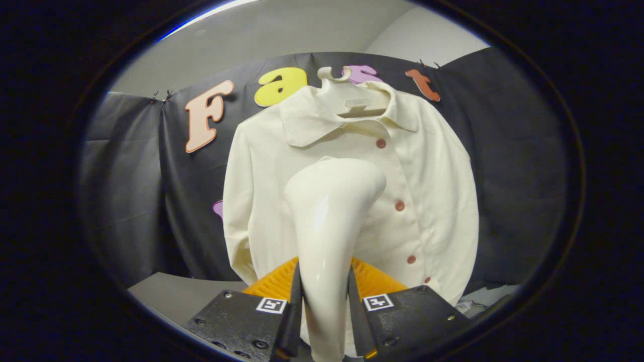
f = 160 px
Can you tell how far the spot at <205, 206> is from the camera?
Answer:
approximately 49.8 centimeters
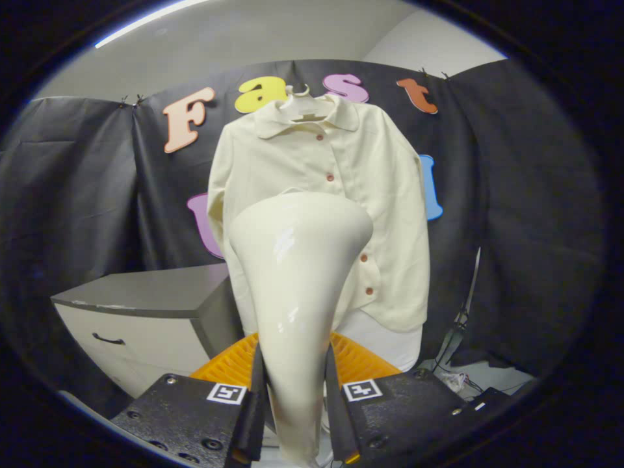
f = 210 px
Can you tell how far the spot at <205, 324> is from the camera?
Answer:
approximately 25.3 centimeters
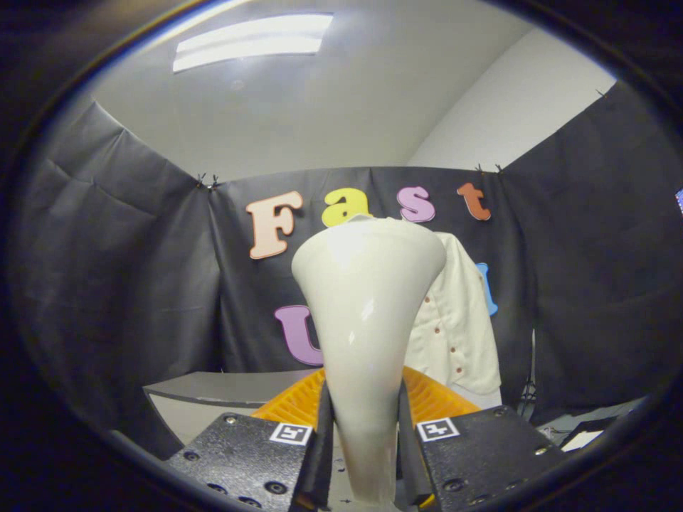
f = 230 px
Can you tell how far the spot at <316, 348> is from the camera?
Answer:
approximately 83.3 centimeters
